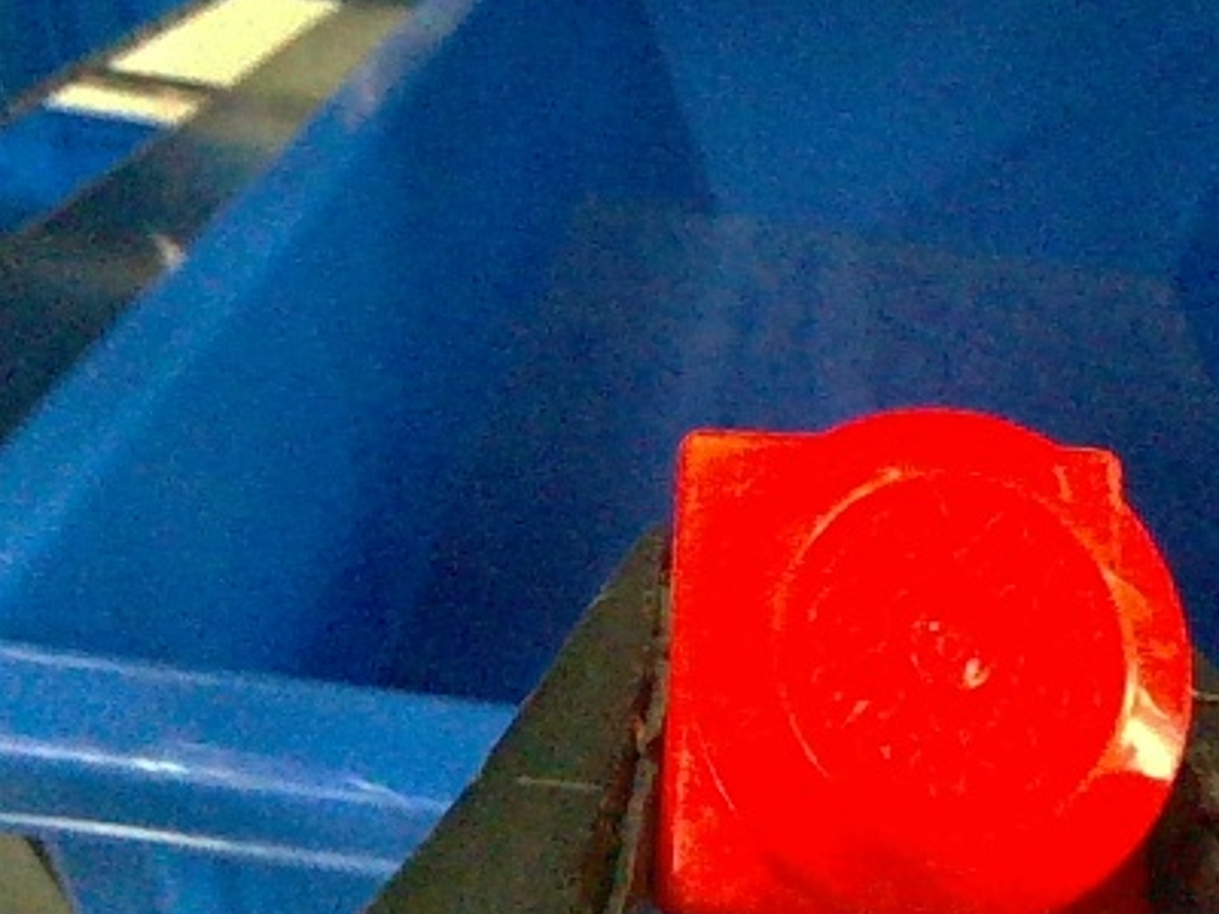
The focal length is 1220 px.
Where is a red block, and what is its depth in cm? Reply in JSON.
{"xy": [915, 647], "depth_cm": 7.0}
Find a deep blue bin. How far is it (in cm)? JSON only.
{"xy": [184, 683], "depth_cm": 16.2}
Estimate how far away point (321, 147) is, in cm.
29.6
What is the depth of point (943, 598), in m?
0.07
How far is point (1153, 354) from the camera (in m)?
0.59
